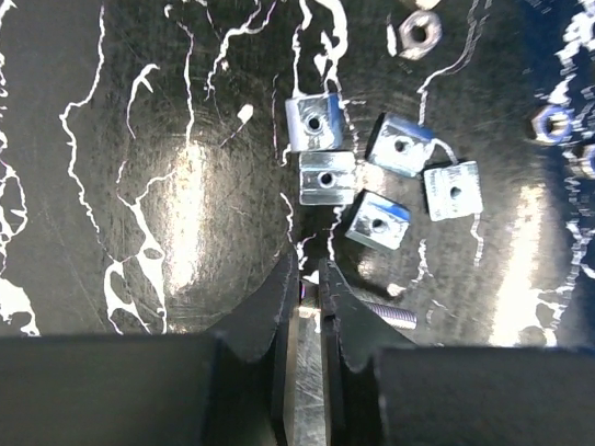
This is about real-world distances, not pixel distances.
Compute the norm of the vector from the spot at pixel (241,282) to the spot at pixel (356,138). 7.2 cm
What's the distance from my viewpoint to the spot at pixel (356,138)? 15.9 cm
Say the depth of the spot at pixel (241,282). 17.1 cm
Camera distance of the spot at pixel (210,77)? 15.6 cm
